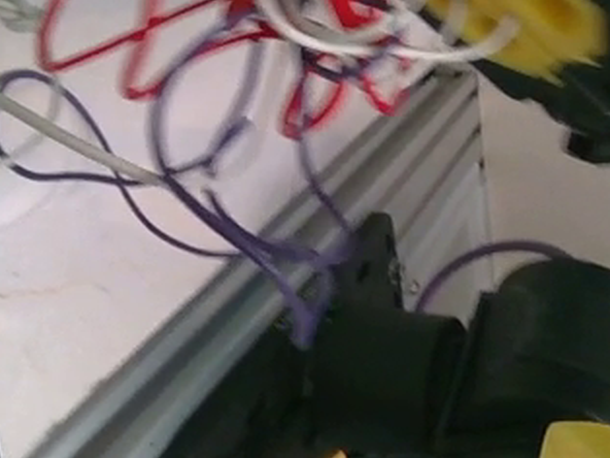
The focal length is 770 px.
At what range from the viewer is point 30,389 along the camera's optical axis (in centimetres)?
20.6

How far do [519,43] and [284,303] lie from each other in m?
0.208

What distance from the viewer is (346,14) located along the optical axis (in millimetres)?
128

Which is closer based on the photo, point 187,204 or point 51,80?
point 51,80

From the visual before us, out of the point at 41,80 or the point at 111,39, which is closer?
the point at 41,80

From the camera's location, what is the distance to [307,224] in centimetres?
34.9

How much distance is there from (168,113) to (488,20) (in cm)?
13.5

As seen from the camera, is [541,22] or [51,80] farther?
[51,80]

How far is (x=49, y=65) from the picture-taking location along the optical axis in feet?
0.645

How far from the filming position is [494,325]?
0.291 meters

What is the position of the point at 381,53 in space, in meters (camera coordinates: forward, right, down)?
(0.129, 0.013, -0.030)

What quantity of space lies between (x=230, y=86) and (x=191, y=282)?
7.4cm

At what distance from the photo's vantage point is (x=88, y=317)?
22.4 centimetres

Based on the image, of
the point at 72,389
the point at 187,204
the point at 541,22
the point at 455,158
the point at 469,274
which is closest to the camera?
the point at 541,22

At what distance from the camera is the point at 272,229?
1.049ft

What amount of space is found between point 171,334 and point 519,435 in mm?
121

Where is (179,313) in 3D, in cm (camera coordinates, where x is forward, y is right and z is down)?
(26.5, -4.4, 2.9)

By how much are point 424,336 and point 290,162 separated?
91mm

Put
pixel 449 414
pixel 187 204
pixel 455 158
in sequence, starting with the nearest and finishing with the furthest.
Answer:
pixel 187 204, pixel 449 414, pixel 455 158

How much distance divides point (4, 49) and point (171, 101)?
71 millimetres

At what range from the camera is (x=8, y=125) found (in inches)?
7.53

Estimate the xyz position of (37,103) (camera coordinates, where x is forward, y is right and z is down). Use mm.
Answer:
(200, -72, -34)

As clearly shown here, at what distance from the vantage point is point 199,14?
26.0 cm
